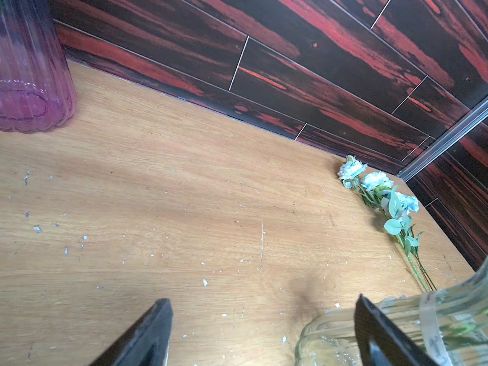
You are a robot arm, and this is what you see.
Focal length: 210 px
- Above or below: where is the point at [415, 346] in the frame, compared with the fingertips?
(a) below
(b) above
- (a) below
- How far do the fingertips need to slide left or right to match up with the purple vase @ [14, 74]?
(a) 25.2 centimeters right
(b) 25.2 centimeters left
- (b) 25.2 centimeters left
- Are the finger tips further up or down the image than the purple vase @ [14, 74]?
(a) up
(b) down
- (b) down
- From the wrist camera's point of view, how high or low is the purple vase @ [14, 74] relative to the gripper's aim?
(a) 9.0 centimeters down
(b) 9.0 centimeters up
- (b) 9.0 centimeters up
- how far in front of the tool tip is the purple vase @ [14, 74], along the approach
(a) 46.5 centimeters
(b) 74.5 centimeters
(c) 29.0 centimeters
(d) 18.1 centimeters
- (d) 18.1 centimeters
